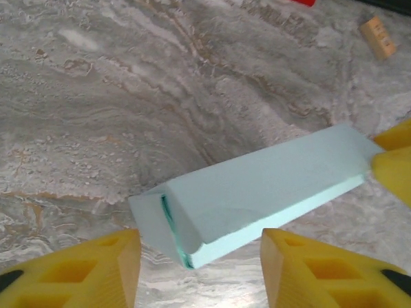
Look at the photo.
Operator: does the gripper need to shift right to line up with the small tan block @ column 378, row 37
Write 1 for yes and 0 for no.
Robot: 1
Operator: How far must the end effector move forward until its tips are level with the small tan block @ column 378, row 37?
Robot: 35.9 cm
